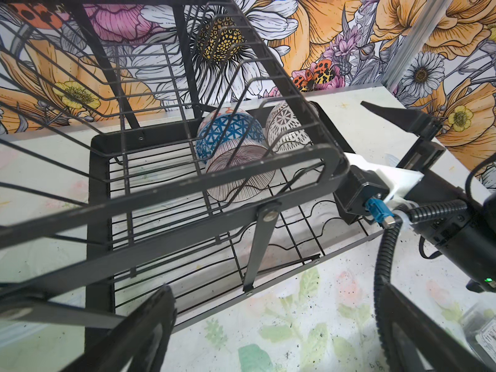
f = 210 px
Operator: I need to line up with the dish rack at <180, 189>. How far sideways? Say it as you would aloud.
Robot: thirty millimetres left
Operator: Depth of the dish rack at <180, 189> from the viewer? Say it as you would aloud.
Robot: sixty-six millimetres
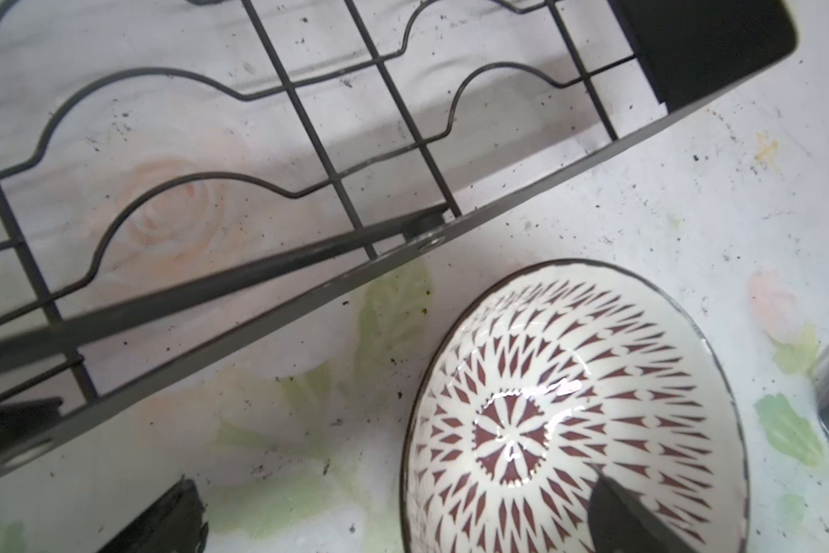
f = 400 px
Operator: I need to line up with the white patterned bowl at <550, 427>. How far sideways? Say it as you would aloud.
Robot: sixty-three millimetres right
Operator: Depth of the white patterned bowl at <550, 427> from the viewer? Say it as you would aloud.
Robot: one hundred fifty-nine millimetres
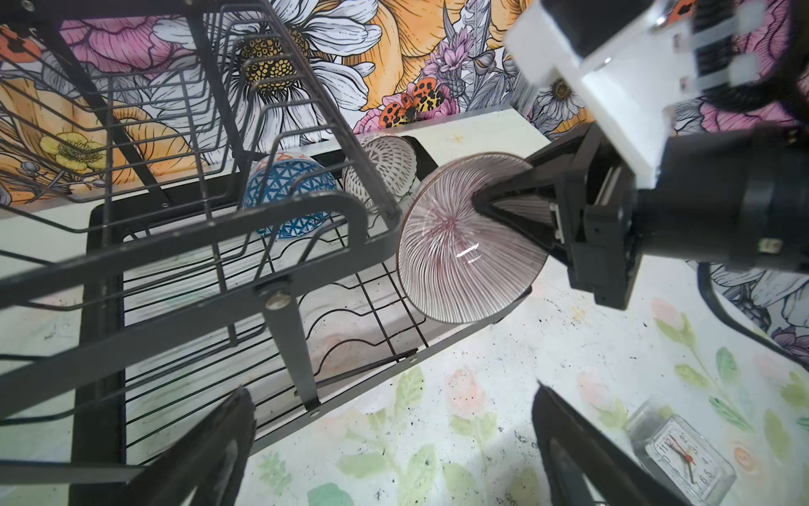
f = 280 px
Operator: I need to line up with the pink-striped bowl at <464, 263>. How far sideways? Say it as you would aloud.
Robot: sixty millimetres right
Operator: Depth of the pink-striped bowl at <464, 263> from the viewer? Say it as you would aloud.
Robot: two hundred thirty-three millimetres
